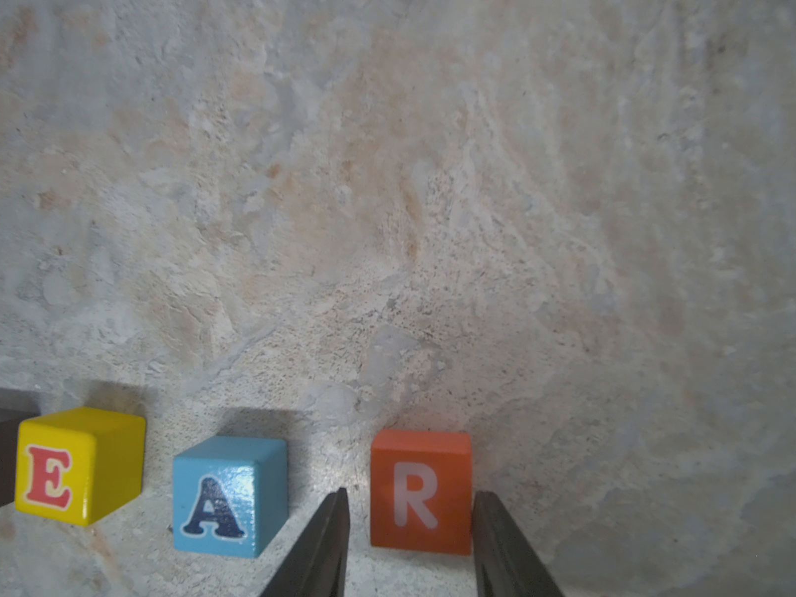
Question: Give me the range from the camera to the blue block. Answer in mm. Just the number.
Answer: 103

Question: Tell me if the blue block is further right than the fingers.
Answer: No

